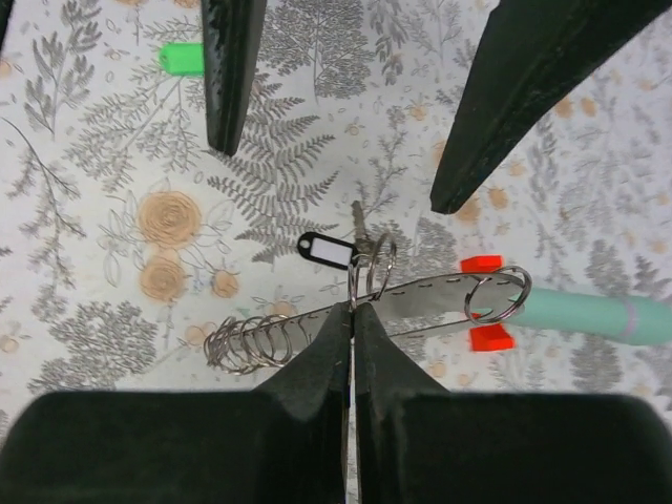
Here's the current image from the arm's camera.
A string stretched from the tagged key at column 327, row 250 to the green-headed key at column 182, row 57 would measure 17.3cm.
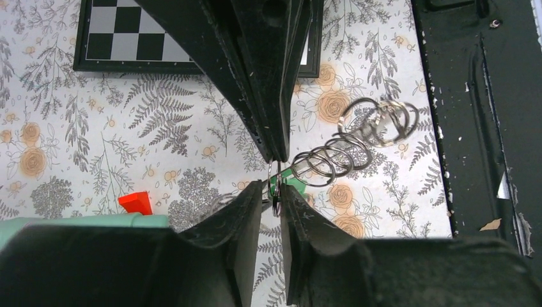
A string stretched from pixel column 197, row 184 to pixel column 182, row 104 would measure 10.5cm.
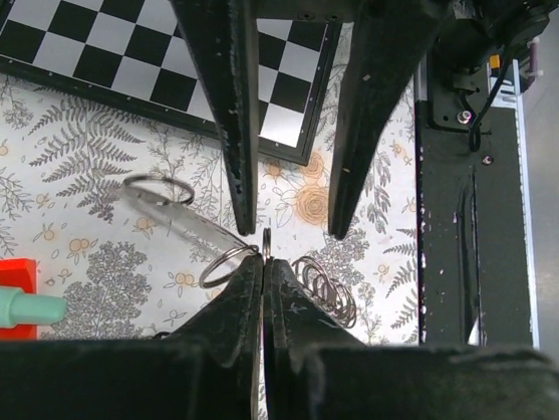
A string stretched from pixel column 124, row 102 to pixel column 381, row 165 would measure 25.9cm.
